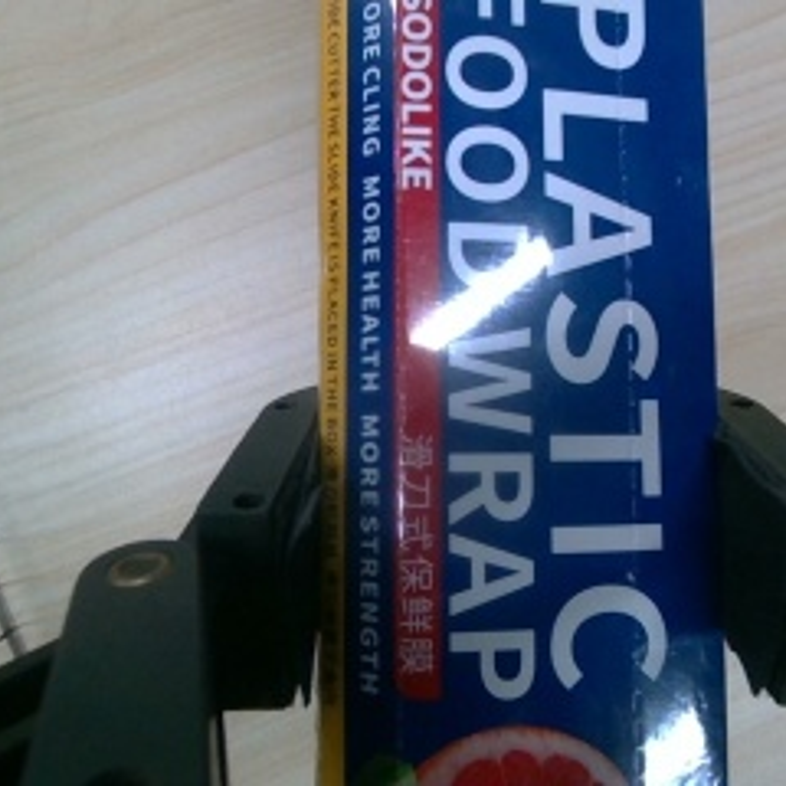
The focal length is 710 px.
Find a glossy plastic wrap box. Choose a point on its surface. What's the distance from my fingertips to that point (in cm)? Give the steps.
Where the fingertips would meet: pixel (499, 440), depth: about 11.4 cm
Glossy plastic wrap box: pixel (522, 663), depth: about 8.0 cm
Forward = object depth - fingertip depth = 8.0 - 11.4 = -3.4 cm
Right of the fingertips: about 0.0 cm
Down from the fingertips: about 2.3 cm
Total distance = sqrt(forward^2 + right^2 + down^2) = sqrt((-3.4)^2 + 0.0^2 + 2.3^2) = 4.1 cm
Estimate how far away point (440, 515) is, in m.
0.082
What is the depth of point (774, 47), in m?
0.233
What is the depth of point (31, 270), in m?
0.208
